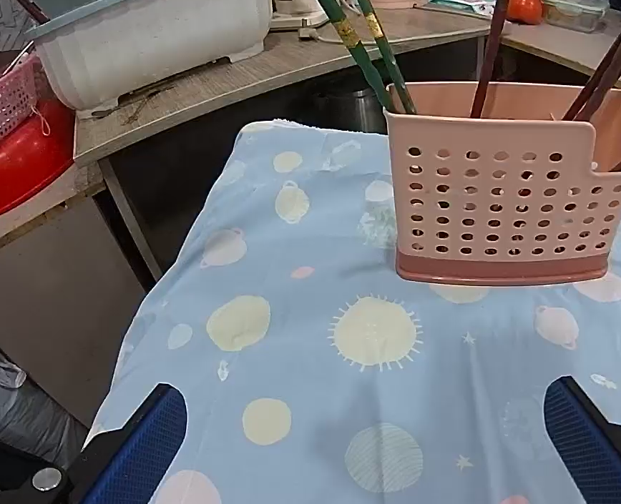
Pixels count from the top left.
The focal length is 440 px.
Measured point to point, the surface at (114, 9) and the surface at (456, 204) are 542 mm apart.
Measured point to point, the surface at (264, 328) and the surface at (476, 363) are 159 mm apart.
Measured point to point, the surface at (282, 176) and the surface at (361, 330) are 215 mm apart.
